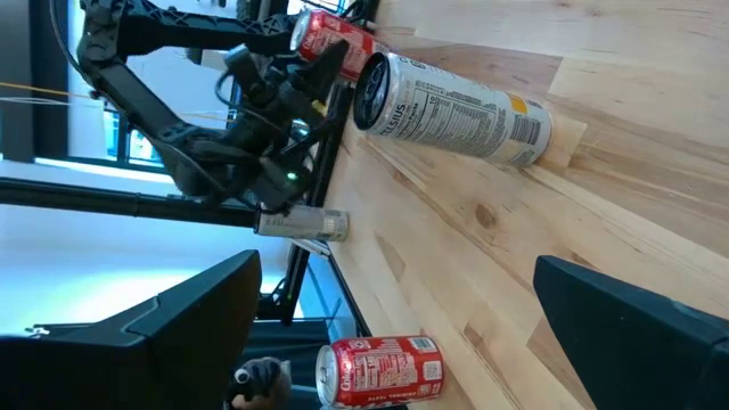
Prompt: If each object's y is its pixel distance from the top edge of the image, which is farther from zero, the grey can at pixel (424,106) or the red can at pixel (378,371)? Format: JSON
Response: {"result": "the red can"}

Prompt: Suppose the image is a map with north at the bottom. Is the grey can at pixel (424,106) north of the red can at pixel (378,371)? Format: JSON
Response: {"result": "no"}

